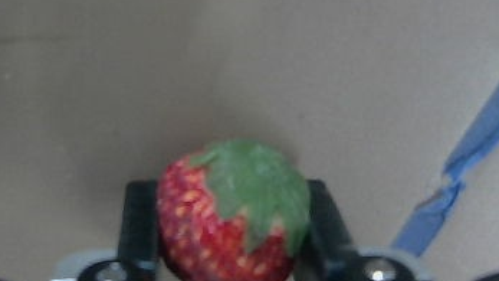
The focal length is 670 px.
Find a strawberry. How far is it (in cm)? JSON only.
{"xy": [232, 201], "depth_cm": 13.1}
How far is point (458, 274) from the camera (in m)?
0.175
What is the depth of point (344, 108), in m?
0.147
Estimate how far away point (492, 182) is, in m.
0.162
